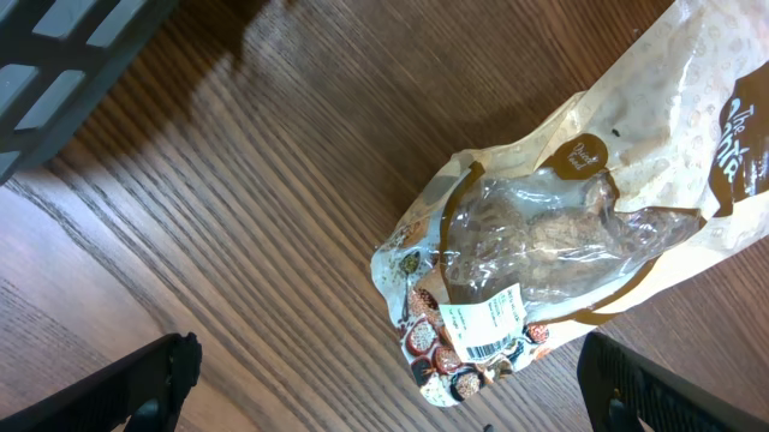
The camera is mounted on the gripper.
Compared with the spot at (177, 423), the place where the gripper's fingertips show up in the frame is higher.
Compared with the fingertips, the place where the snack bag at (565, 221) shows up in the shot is higher.
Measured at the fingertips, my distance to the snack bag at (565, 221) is 110 mm.
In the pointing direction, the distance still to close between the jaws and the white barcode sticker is 72 mm.
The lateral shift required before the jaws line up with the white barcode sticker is 47 mm right.
